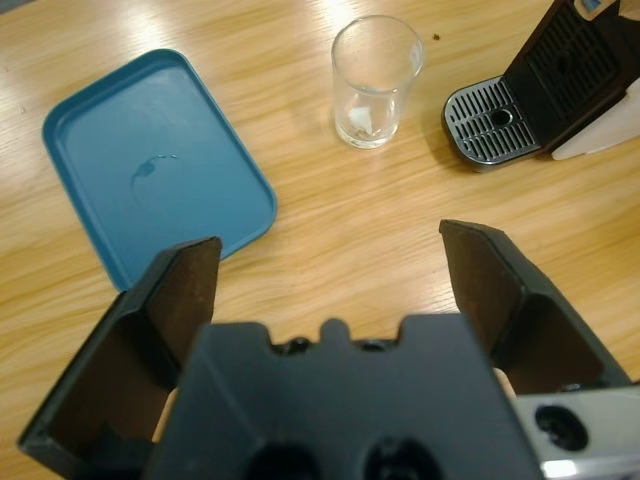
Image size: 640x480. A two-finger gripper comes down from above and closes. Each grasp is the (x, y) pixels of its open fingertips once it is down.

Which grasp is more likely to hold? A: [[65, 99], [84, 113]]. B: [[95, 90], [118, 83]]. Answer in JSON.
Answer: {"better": "A", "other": "too_narrow"}

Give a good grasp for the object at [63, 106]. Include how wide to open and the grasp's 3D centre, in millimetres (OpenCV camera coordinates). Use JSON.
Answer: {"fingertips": [[193, 104], [221, 87]], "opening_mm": 34, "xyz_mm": [-126, -172, 312]}

